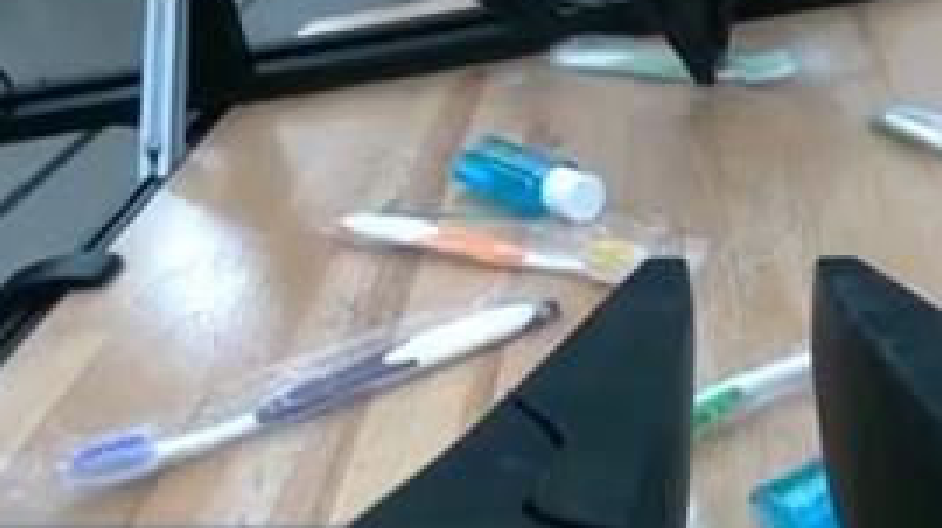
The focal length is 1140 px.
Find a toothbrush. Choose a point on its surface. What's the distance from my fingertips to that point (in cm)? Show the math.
Where the fingertips would meet: at (752, 300), depth ≈ 10.9 cm
Toothbrush: at (124, 456), depth ≈ 39.6 cm
Forward = object depth - fingertip depth = 39.6 - 10.9 = 28.7 cm
Right of the fingertips ≈ -19.3 cm
Down from the fingertips ≈ 10.4 cm
Straight-line distance = √(forward² + right² + down²) = √(28.7² + (-19.3)² + 10.4²) = 36.1 cm
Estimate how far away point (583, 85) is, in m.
0.69
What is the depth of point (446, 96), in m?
0.71
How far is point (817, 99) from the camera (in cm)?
60.8
